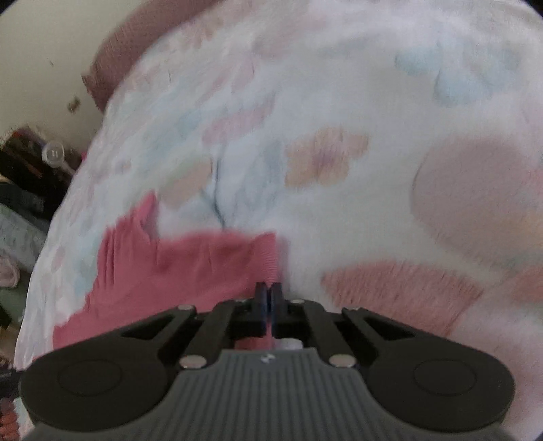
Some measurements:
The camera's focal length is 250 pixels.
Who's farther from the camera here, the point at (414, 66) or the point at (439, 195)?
The more distant is the point at (414, 66).

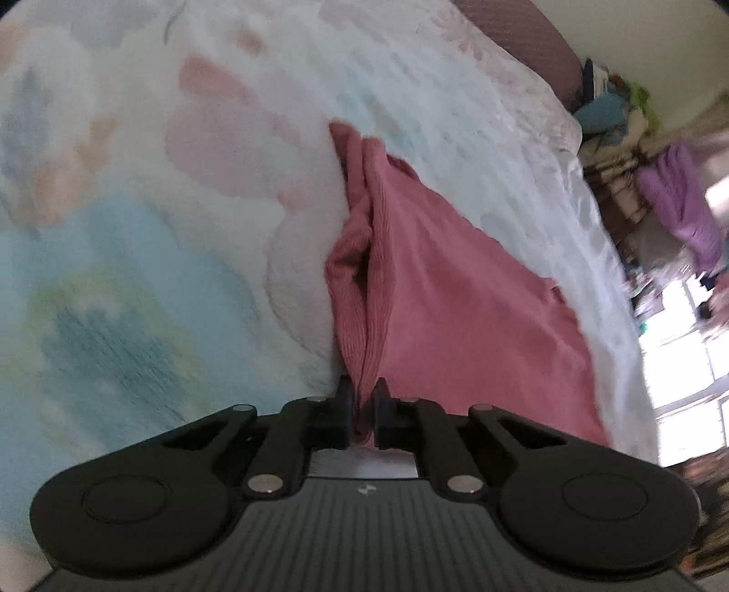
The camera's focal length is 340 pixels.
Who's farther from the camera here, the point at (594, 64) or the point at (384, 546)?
The more distant is the point at (594, 64).

